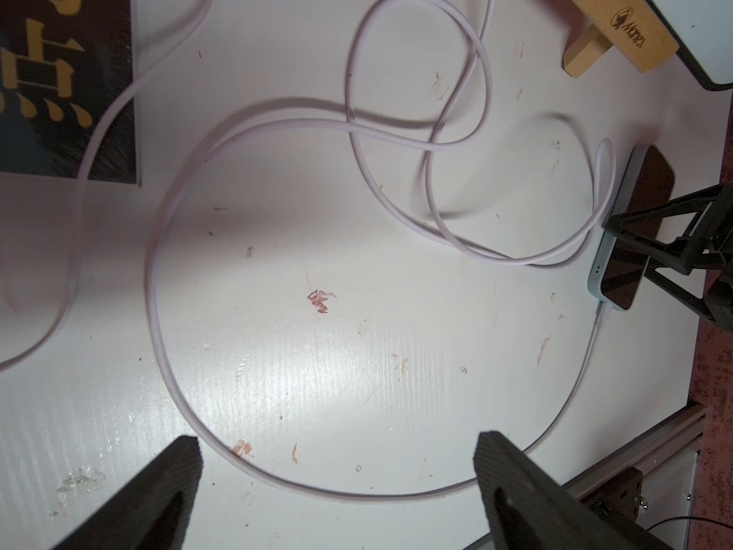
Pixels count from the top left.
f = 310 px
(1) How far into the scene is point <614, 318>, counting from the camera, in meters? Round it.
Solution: Close to 0.36 m.
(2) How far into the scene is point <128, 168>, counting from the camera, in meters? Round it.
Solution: Close to 0.12 m.
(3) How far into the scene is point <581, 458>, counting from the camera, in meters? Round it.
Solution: Close to 0.37 m.
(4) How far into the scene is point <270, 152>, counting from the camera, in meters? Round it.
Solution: Close to 0.16 m.
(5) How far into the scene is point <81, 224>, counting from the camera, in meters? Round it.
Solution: Close to 0.12 m.
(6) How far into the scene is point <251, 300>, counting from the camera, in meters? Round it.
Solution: Close to 0.16 m.
